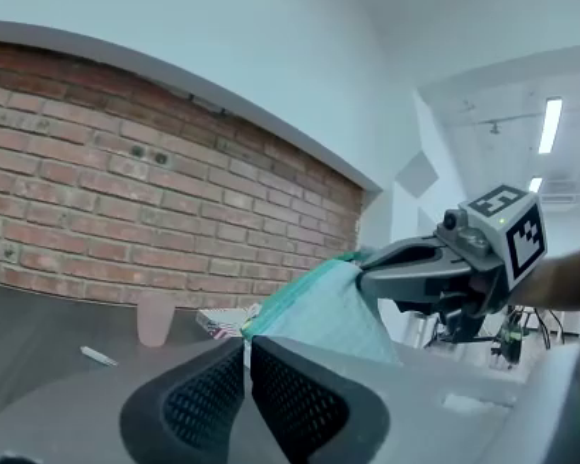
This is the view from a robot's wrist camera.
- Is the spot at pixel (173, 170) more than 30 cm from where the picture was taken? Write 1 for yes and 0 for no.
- 1
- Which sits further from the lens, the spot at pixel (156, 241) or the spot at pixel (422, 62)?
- the spot at pixel (422, 62)
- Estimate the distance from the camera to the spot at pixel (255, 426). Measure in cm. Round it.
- about 22 cm
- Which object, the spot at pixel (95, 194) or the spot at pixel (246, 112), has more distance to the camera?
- the spot at pixel (246, 112)
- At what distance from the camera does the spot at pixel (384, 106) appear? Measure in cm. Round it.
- about 115 cm
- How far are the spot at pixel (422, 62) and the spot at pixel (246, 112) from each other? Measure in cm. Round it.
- about 134 cm
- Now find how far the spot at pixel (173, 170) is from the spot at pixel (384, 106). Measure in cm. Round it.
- about 123 cm
